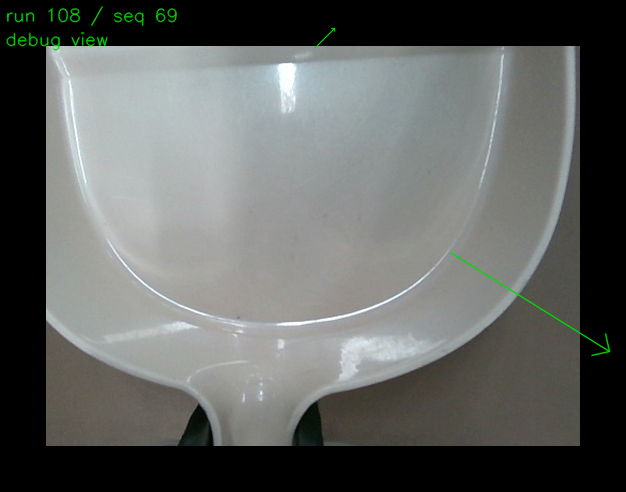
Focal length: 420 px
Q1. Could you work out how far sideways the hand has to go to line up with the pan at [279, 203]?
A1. 0.9 centimeters to the right

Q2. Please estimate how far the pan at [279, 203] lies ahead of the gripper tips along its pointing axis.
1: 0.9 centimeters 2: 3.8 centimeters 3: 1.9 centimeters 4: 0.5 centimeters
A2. 2

